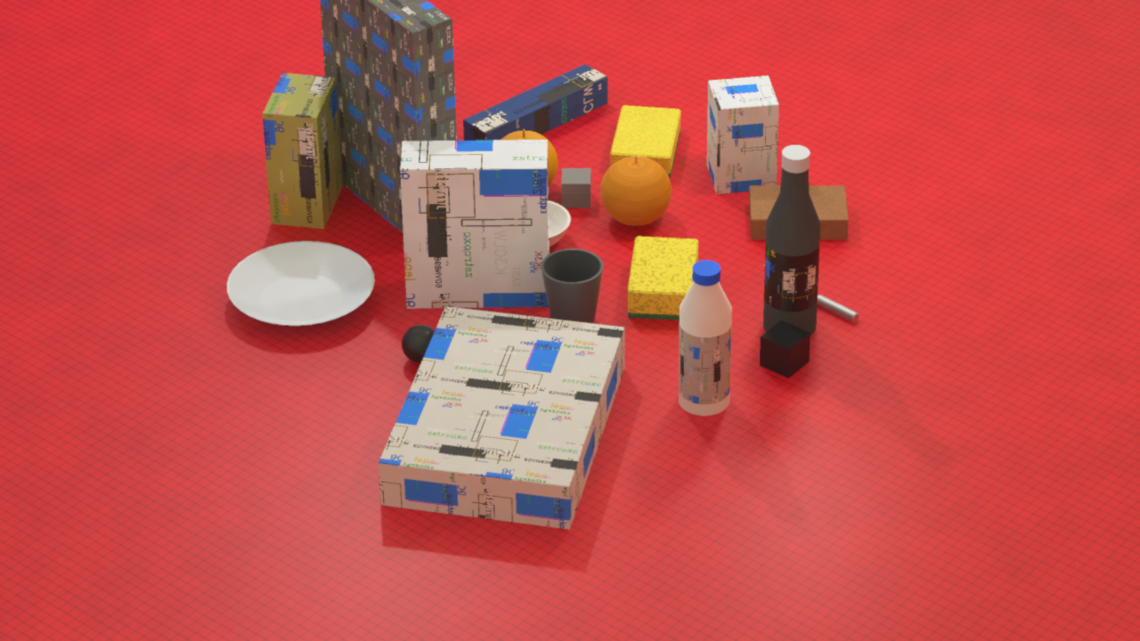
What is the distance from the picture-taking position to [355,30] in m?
3.671

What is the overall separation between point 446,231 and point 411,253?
4.9 cm

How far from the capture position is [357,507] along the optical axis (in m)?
3.339

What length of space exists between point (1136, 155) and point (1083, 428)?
0.561 meters

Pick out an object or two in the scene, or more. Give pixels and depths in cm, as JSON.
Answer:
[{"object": "box", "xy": [387, 89], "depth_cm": 365.6}, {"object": "bottle", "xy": [792, 248], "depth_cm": 350.0}]

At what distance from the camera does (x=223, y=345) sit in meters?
3.576

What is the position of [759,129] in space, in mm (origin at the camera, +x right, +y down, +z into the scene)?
(223, -226, 3772)

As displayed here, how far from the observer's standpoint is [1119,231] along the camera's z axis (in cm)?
374.5

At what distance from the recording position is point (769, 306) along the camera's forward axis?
11.683 feet

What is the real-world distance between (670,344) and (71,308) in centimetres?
68.4

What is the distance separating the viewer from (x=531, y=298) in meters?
3.623

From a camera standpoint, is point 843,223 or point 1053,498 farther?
point 843,223

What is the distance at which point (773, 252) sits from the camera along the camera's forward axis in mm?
3514

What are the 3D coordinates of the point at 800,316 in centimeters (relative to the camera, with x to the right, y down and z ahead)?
(25.6, -0.4, 355.4)

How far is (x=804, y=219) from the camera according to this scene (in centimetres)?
348.9

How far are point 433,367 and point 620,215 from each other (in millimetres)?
396

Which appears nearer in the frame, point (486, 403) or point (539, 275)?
point (486, 403)

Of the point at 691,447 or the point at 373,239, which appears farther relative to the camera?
the point at 373,239
